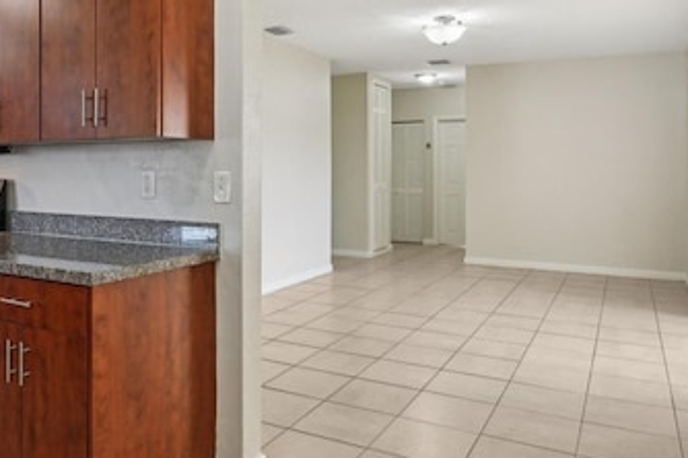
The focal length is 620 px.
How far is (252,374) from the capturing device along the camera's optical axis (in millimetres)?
2522

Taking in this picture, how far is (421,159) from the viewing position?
10199mm

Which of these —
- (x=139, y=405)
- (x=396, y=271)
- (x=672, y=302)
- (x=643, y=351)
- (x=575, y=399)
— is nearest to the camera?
(x=139, y=405)

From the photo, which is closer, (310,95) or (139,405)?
(139,405)

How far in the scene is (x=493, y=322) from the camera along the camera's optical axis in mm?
5288

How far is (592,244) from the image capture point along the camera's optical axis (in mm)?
7687

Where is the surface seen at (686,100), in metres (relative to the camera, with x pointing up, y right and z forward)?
(1.40, 3.61, 6.99)

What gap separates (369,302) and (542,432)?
2.80m

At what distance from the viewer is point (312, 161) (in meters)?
6.95

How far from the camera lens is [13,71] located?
2516mm

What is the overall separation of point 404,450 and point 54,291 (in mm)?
1731

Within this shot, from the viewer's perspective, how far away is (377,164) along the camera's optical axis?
874 cm

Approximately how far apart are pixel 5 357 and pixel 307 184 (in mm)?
4911

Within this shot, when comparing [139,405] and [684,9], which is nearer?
[139,405]

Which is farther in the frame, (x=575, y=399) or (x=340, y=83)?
(x=340, y=83)

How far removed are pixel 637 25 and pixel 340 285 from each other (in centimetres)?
370

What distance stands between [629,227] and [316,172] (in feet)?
11.8

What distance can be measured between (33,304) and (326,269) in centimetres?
540

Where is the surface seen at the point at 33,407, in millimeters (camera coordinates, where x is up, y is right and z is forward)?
(-601, -1055, 2068)

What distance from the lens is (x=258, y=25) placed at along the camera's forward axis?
247 cm

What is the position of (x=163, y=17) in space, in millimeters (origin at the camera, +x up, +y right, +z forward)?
(783, -670, 2189)

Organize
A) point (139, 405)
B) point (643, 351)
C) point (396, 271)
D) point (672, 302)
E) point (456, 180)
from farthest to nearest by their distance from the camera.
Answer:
point (456, 180)
point (396, 271)
point (672, 302)
point (643, 351)
point (139, 405)

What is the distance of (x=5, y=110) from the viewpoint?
2.56 metres
